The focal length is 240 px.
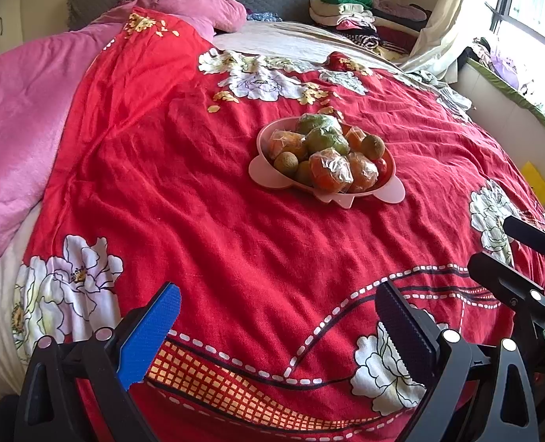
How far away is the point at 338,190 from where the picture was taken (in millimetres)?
207

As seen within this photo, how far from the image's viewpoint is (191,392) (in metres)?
0.11

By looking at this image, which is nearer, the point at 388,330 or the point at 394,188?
the point at 388,330

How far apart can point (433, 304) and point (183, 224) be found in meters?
0.22

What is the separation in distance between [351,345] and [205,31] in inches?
29.94

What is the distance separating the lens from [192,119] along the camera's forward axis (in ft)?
0.89

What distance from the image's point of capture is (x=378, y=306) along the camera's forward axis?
10.4cm

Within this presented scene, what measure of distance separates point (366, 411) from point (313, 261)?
0.403 ft

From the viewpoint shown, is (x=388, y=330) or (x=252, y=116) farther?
(x=252, y=116)

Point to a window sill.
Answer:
(512, 94)

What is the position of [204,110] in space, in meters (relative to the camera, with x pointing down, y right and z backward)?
(-0.144, -0.089, -0.284)

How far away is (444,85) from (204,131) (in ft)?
6.34

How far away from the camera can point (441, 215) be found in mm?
219

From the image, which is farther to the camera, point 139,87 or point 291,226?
point 139,87

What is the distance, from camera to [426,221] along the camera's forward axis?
213mm

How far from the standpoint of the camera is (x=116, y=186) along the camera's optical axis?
0.20 metres

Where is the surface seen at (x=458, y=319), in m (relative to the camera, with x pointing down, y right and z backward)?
(0.089, 0.166, -0.156)

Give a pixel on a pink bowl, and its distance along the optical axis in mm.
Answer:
(265, 175), 218 mm

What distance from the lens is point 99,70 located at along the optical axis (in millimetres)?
218
